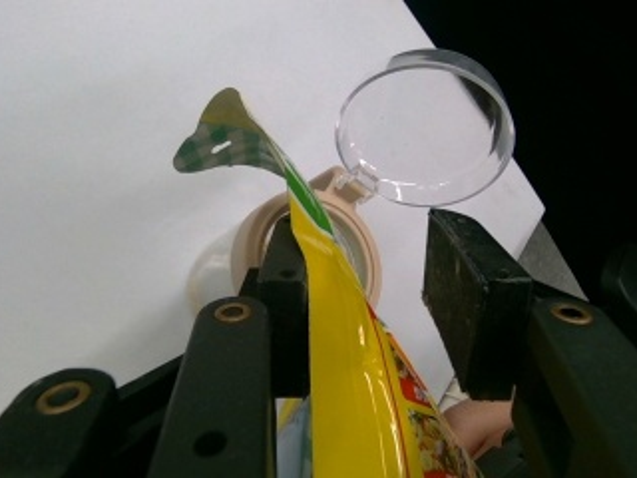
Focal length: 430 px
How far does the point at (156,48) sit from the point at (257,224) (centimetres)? 17.6 cm.
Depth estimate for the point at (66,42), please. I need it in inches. 10.6 in.
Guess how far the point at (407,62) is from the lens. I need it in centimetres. 17.5 cm.
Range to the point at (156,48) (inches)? 11.8 in.
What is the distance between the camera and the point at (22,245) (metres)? 0.231 m.
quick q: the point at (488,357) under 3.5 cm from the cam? No.
